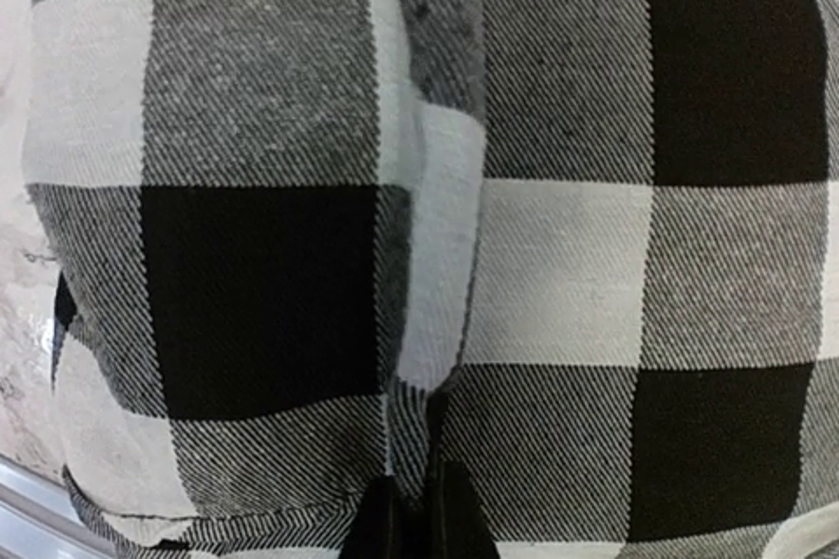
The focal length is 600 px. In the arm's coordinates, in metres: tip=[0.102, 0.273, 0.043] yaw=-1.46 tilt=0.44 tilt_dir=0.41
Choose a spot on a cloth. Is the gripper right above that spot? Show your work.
Cloth: pixel (498, 123)
Spot straight below the gripper: (415, 427)
Offset right in the image ≈ 0.017 m
Offset up in the image ≈ 0.063 m
Image right, in the arm's axes = (cos(yaw), sin(yaw)) = (cos(-1.46), sin(-1.46)) = (0.111, -0.994)
Image up, in the arm's axes = (-sin(yaw), cos(yaw)) = (0.994, 0.111)
Move = offset right * image right + offset up * image up = 0.017 * (0.111, -0.994) + 0.063 * (0.994, 0.111) = (0.065, -0.010) m
Target = tip + move = (0.102, 0.273) + (0.065, -0.010) = (0.167, 0.263) m
Length of the move = sqrt(0.065^2 + (-0.010)^2) = 0.066 m
Lined up (within 0.02 m)? 0.066 >= 0.02, so no
